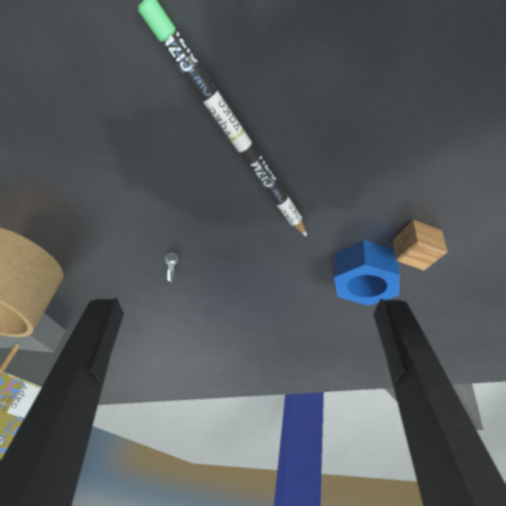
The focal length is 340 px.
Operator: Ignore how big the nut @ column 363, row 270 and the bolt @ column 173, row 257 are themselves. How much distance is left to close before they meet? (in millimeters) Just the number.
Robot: 115
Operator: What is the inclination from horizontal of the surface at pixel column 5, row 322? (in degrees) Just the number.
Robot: 87
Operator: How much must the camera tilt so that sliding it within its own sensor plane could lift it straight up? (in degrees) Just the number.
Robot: 39
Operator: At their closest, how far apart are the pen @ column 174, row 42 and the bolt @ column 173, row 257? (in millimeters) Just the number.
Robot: 95
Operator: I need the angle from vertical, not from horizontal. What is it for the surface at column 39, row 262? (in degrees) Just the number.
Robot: 3
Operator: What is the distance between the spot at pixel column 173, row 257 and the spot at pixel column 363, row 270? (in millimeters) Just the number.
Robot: 137
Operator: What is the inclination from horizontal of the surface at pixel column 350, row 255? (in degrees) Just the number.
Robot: 90
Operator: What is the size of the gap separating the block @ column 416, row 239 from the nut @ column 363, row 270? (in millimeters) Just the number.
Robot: 8
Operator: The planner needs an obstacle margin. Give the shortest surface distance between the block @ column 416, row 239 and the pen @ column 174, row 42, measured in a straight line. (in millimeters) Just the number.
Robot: 53
